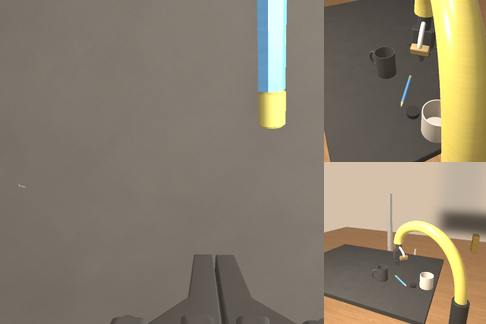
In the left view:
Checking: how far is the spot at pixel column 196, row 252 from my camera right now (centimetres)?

16.6 centimetres

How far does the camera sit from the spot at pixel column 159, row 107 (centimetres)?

14.0 centimetres

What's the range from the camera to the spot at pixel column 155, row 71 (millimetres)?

135 millimetres

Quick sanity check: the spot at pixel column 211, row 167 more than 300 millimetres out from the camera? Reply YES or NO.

NO

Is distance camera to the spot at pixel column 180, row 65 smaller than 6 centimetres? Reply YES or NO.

NO

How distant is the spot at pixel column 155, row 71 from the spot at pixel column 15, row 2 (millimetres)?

59 millimetres

